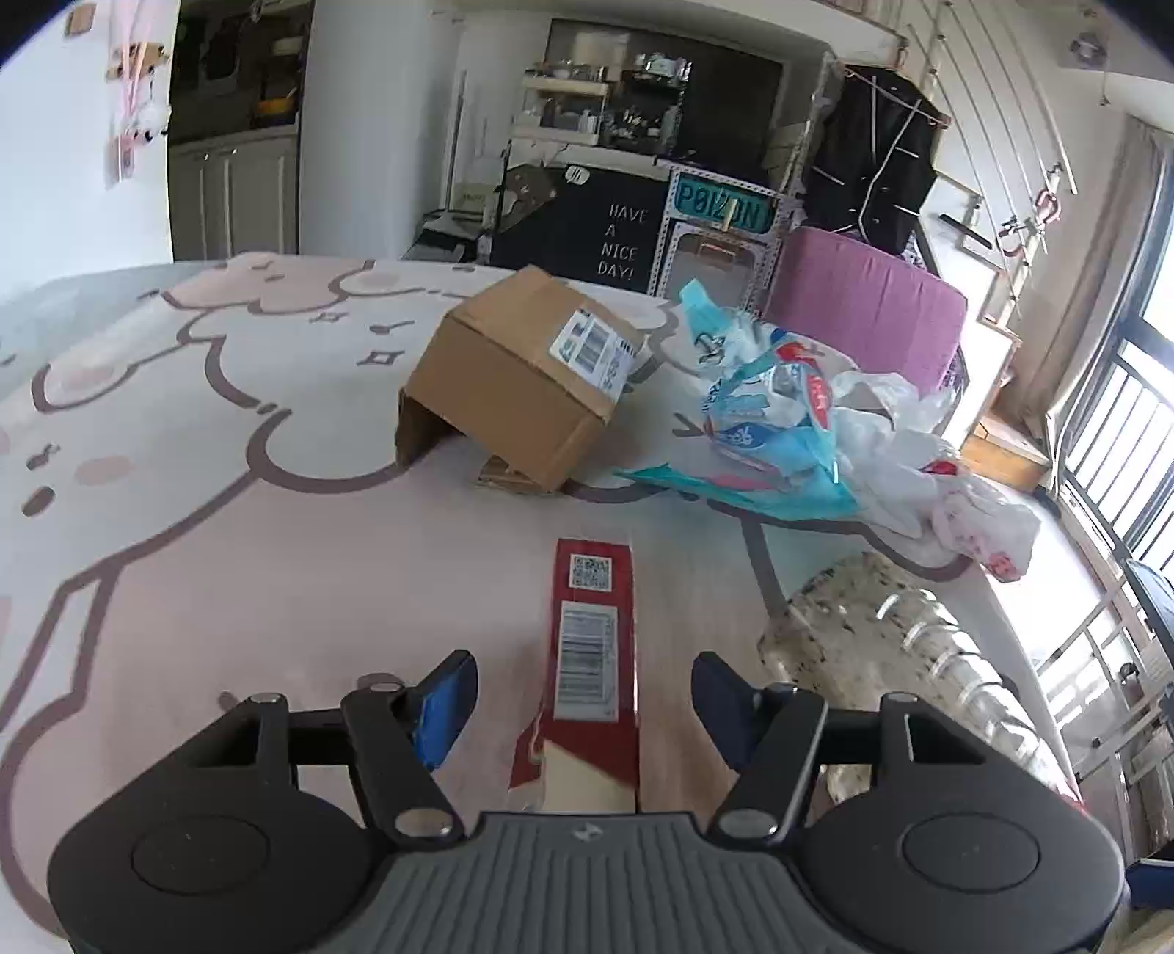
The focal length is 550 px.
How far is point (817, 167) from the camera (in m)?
1.42
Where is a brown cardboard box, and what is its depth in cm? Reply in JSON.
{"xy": [491, 376], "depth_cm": 22.2}
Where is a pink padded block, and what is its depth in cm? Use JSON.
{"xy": [841, 293], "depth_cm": 157.6}
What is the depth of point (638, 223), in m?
1.76
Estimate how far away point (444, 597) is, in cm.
20.9
